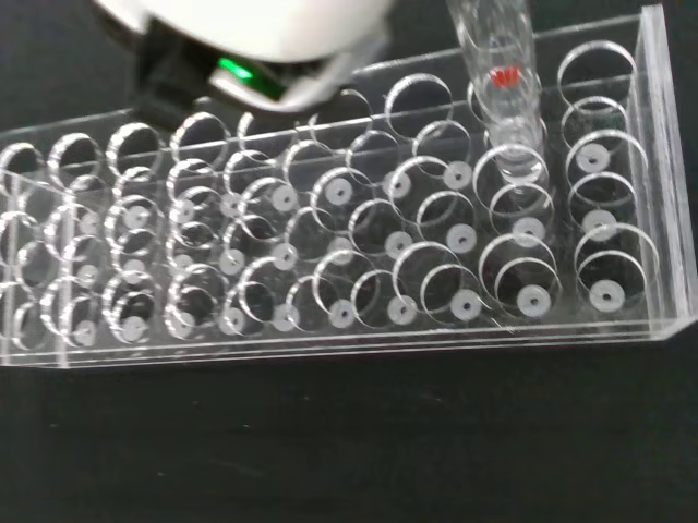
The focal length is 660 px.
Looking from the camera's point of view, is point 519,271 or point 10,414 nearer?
point 519,271

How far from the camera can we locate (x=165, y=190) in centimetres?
28.9

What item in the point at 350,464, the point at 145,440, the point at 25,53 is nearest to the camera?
the point at 350,464

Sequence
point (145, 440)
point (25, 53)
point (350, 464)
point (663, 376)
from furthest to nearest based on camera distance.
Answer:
point (25, 53), point (145, 440), point (350, 464), point (663, 376)

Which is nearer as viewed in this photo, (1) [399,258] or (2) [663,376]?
(2) [663,376]

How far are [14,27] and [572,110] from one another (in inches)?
11.13

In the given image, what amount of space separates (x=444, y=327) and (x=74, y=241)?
0.170 m

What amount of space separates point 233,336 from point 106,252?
73 mm

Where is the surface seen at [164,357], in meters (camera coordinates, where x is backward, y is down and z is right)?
(-0.285, 0.041, -0.080)

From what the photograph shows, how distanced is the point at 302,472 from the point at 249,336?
0.189ft

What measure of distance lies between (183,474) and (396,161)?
0.154 metres

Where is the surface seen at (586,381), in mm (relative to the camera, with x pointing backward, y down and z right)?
(-230, 41, 80)

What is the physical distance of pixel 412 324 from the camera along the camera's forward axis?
0.249 meters

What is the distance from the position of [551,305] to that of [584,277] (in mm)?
15

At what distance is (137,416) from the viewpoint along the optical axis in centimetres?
28.6

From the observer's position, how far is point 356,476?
9.89 inches

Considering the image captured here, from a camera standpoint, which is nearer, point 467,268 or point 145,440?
point 467,268

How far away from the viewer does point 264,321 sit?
0.269 metres

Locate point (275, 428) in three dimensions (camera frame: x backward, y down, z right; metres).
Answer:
(-0.265, 0.066, -0.030)

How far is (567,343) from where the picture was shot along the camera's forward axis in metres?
0.233

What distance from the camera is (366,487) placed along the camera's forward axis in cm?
24.9

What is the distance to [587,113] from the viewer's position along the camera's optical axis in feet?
0.756

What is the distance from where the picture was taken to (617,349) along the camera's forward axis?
0.229 metres
